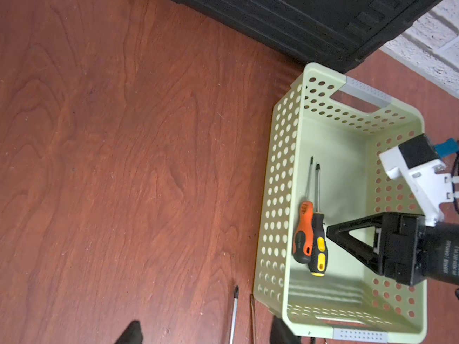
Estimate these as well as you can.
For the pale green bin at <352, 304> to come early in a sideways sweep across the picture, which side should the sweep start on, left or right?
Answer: right
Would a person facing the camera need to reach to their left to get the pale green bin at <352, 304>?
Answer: yes
